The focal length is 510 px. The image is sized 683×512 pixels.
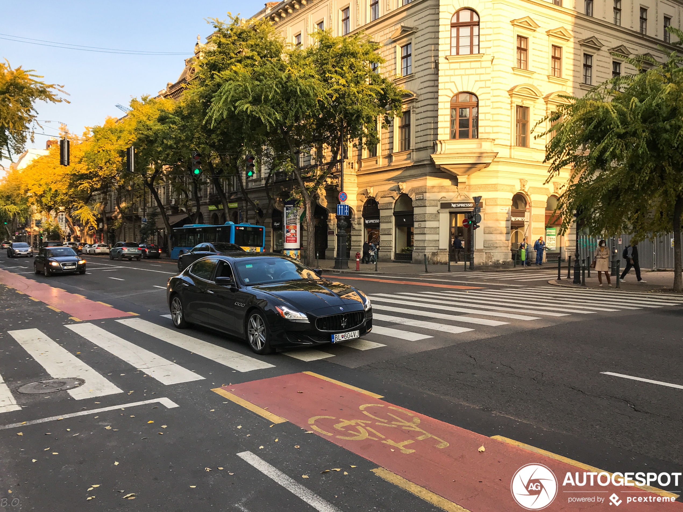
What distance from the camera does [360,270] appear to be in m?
27.0

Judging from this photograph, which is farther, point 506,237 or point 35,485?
point 506,237

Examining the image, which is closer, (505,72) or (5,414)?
(5,414)

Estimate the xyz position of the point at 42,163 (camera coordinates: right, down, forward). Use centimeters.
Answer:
(-3236, -1007, 5475)

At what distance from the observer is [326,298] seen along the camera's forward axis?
755 cm

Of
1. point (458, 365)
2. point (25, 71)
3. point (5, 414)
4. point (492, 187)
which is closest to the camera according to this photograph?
point (5, 414)

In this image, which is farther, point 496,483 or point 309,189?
point 309,189

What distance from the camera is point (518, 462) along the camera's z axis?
3.84 meters

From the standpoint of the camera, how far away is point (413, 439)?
4.25 meters

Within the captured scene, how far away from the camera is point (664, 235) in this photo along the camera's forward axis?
2545 centimetres

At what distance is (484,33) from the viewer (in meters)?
29.1

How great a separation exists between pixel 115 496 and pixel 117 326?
23.8 ft

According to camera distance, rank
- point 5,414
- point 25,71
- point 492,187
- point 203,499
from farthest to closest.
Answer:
point 492,187 > point 25,71 > point 5,414 > point 203,499

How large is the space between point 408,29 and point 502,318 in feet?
84.7

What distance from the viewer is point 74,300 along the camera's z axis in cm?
1457

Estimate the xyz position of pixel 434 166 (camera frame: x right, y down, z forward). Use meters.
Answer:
(5.53, -5.33, 30.11)

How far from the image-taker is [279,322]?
7.10 metres

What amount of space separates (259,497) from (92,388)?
11.4 ft

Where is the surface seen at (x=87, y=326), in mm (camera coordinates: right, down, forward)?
(-5060, 1410, 10094)

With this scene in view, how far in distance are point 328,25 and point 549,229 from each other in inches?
851

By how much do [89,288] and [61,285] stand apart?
2.25 meters

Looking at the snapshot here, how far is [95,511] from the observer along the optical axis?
3.23 meters

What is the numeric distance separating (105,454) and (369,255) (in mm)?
29254
